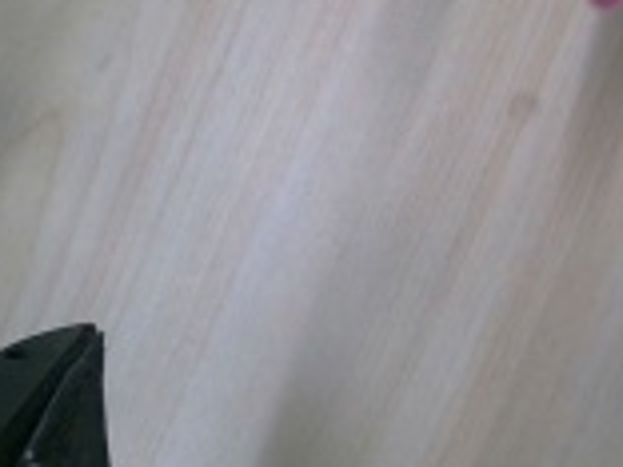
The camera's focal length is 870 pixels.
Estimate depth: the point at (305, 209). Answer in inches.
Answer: I'd say 6.9 inches.
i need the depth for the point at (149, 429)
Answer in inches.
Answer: Roughly 6.6 inches from the viewpoint.
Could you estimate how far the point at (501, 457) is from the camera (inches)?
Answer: That's 6.4 inches.
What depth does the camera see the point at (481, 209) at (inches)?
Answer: It's roughly 6.8 inches from the lens.
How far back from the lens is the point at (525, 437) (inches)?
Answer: Maybe 6.4 inches.
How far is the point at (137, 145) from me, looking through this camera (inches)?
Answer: Roughly 7.1 inches.
